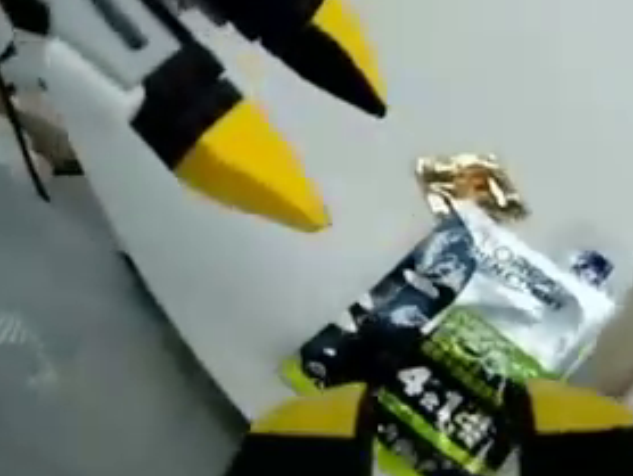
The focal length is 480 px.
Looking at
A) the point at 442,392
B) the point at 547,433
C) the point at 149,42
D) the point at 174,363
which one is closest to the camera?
the point at 547,433

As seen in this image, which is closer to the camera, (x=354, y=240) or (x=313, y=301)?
(x=313, y=301)

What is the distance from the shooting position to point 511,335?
0.791 feet

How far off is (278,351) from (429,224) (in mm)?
124

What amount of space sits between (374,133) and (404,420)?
21.5cm

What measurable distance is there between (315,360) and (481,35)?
14.99 inches

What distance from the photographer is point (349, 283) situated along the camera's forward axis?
0.275m

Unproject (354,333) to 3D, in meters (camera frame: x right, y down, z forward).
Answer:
(0.018, 0.051, 0.252)

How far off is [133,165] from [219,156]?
25.6cm

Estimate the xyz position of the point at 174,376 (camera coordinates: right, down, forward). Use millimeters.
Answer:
(-84, 79, 257)

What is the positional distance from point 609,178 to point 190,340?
312mm

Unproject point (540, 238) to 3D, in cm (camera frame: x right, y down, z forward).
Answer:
(14.2, 0.2, 28.3)

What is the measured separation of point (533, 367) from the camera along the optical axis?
22.8 centimetres

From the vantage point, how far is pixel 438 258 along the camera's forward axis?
27.8 centimetres

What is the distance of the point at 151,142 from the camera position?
4.80 inches

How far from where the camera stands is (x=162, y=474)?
8.58 inches

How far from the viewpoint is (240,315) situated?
0.266 meters

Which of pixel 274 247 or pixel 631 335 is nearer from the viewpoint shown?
pixel 631 335

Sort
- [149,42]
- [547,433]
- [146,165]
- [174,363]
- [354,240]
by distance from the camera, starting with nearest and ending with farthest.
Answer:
[547,433]
[149,42]
[174,363]
[354,240]
[146,165]

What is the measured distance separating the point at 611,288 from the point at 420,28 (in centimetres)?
33.4

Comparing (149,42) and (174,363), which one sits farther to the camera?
(174,363)

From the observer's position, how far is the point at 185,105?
0.393 feet

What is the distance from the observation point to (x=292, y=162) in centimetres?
13.6
